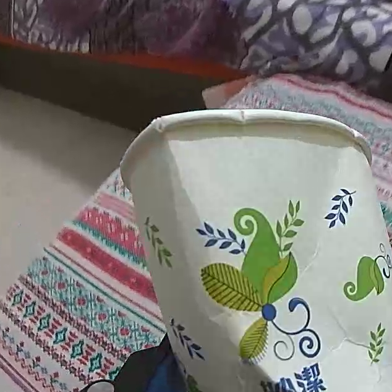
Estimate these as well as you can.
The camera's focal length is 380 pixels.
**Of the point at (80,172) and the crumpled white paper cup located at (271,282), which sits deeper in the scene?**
The point at (80,172)

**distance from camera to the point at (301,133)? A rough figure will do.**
About 9 centimetres

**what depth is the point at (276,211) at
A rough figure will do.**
About 9 centimetres

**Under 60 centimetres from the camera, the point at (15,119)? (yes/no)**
No

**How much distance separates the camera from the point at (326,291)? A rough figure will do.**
About 9 centimetres

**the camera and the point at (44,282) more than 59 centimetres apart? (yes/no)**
No

